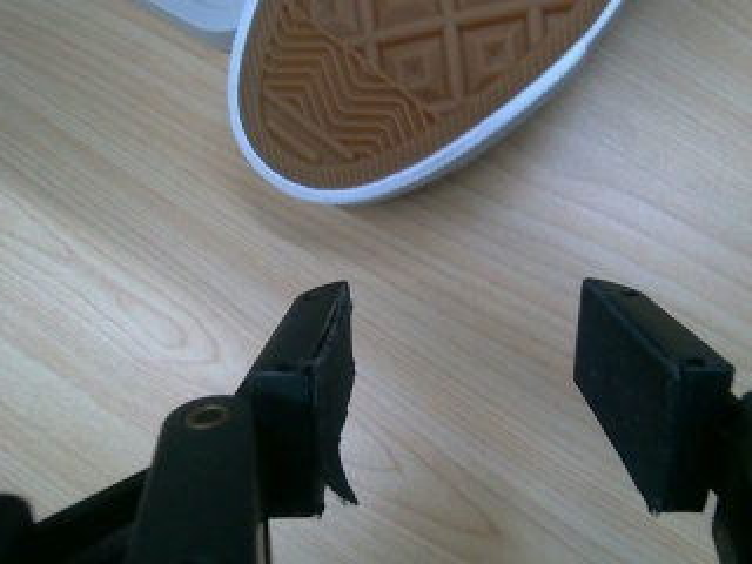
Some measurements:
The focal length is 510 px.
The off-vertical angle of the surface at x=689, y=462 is 67°.
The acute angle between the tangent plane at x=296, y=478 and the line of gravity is 70°.
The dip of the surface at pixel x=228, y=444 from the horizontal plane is 63°.
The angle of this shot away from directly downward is 10°.
